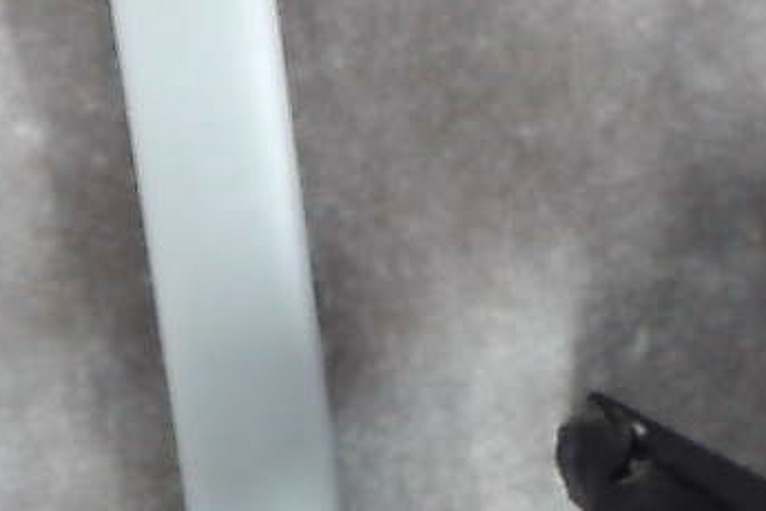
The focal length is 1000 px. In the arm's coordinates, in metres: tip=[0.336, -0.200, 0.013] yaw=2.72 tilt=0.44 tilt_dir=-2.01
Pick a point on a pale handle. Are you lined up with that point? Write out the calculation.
Pale handle: at (209, 253)
Going straight down, the gripper lands at: (248, 432)
Offset right in the image ≈ -0.005 m
Offset up in the image ≈ 0.023 m
Image right, in the arm's axes = (cos(yaw), sin(yaw)) = (cos(2.72), sin(2.72)) = (-0.912, 0.409)
Image up, in the arm's axes = (-sin(yaw), cos(yaw)) = (-0.409, -0.912)
Move = offset right × image right + offset up × image up = -0.005 × (-0.912, 0.409) + 0.023 × (-0.409, -0.912) = (-0.005, -0.023) m
Goal = tip + move = (0.336, -0.200) + (-0.005, -0.023) = (0.331, -0.223) m
Length of the move = √((-0.005)² + (-0.023)²) = 0.024 m
Lined up (within 0.02 m)? 0.024 ≥ 0.02, so no
